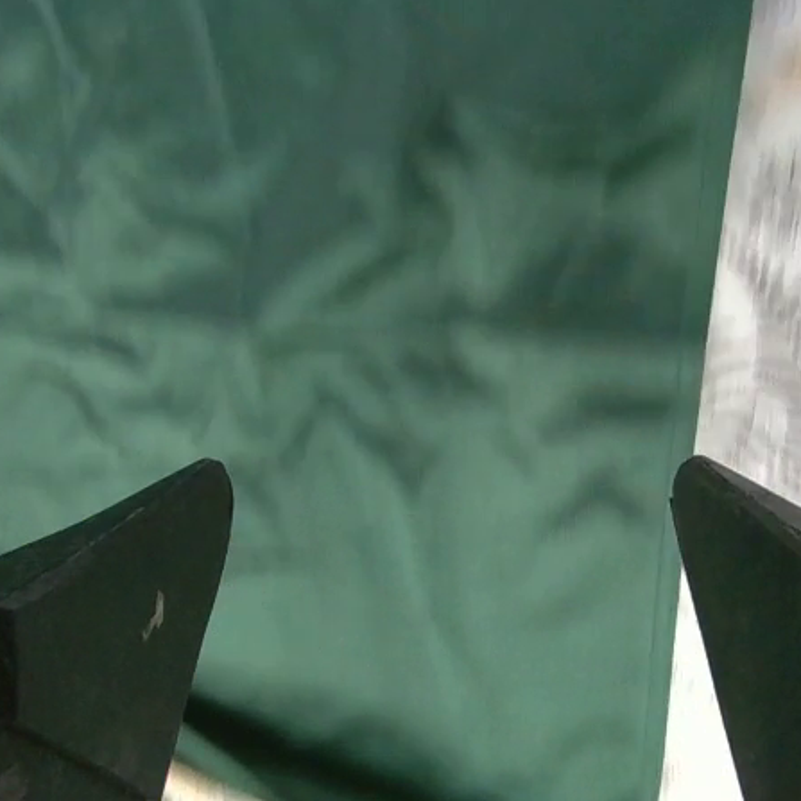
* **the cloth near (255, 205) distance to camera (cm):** 26.7
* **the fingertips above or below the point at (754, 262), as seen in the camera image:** below
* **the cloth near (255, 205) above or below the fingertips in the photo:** above
